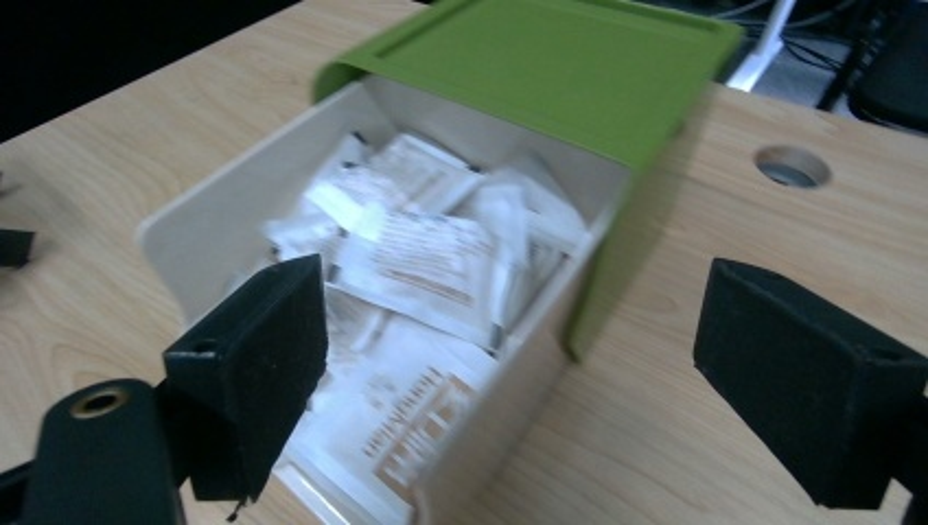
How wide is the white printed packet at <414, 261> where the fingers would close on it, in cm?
About 5.9 cm across.
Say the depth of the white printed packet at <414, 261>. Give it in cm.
It's roughly 17.7 cm from the lens.
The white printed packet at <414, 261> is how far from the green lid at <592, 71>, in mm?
I get 109 mm.
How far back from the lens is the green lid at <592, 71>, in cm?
Roughly 19.7 cm from the viewpoint.
